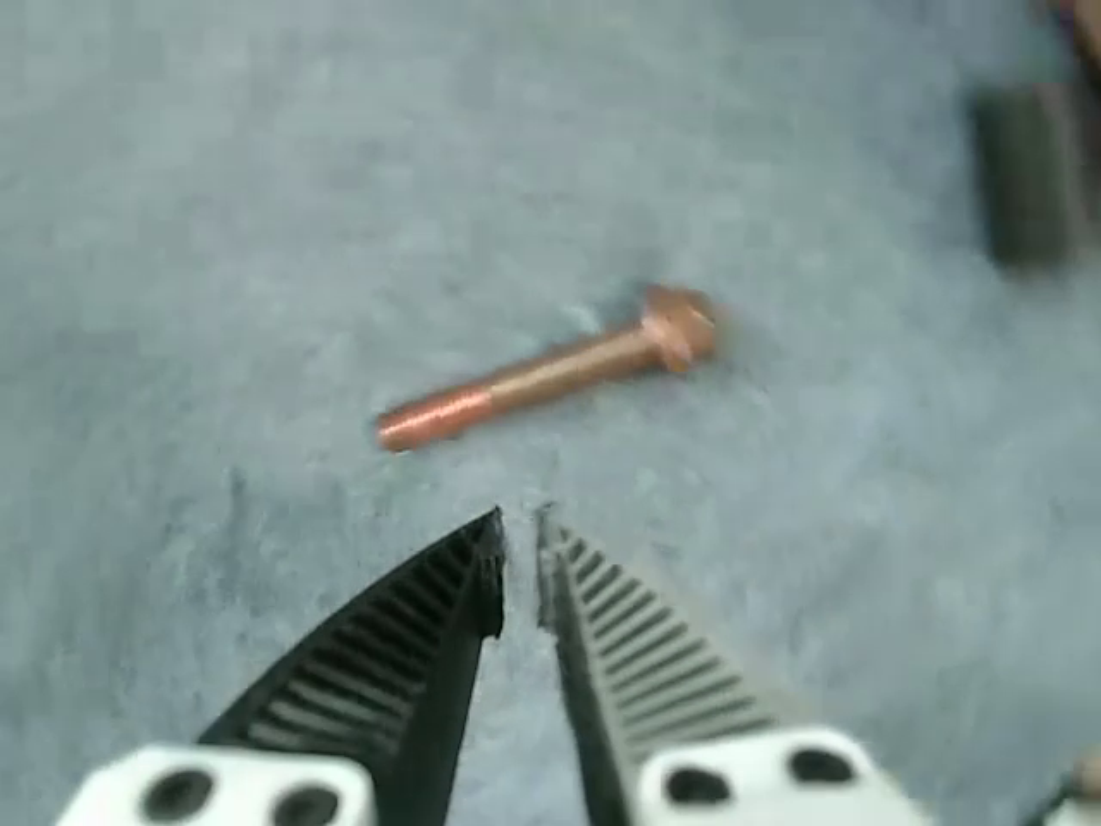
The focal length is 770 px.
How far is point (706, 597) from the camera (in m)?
0.182
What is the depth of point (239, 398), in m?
0.180
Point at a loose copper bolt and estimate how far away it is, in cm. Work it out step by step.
Location: (551, 370)
Edge pixels: (392, 408), (715, 315)
Size in the image = √((715 − 392)² + (408 − 315)²) = 336 px
True size ≈ 7.4 cm
Depth = focal length × true size / size in the image = 770 × 7.4 / 336 = 17.0 cm
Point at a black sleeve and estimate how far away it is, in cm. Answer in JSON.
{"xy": [1033, 171], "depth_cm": 13.3}
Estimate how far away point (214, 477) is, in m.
0.188
